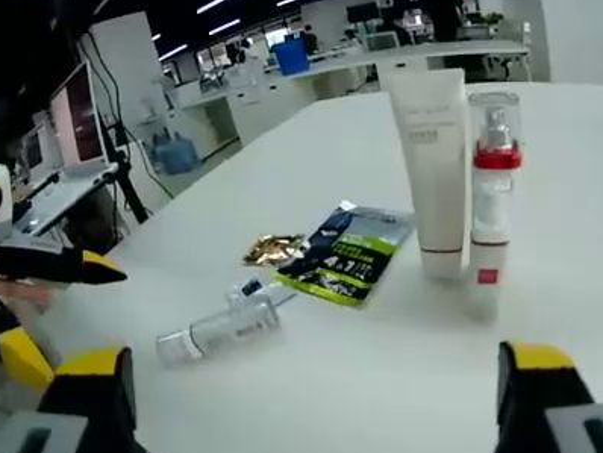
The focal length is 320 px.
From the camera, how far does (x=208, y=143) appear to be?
146.52 inches

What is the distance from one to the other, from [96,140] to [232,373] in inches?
22.57

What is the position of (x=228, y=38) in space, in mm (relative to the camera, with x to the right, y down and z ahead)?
(-1410, -3466, 5055)

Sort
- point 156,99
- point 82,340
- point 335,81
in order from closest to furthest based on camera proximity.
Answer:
point 82,340
point 335,81
point 156,99

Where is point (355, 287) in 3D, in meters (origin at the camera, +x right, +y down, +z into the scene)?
(0.052, 0.060, 0.305)

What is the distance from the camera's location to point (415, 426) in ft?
0.568

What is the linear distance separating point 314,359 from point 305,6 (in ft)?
20.246

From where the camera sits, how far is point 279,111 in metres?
2.766

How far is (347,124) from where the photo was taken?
795 millimetres

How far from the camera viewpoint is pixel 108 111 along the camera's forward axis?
3630 mm

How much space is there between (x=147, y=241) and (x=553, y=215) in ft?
2.078

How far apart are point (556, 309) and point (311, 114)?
0.959 meters

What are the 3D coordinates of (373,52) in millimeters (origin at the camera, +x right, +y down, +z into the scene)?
(754, -1846, 2948)

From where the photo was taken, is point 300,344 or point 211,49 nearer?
point 300,344

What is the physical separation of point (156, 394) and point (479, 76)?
3.367 metres

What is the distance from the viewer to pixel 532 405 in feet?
0.190

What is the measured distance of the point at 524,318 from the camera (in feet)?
0.676

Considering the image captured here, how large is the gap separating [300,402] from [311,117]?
0.915 m

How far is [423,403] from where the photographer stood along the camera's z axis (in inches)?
7.31

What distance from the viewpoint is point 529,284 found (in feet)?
0.759

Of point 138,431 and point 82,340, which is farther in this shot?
point 82,340

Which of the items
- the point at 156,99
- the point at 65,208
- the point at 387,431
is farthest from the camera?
the point at 156,99
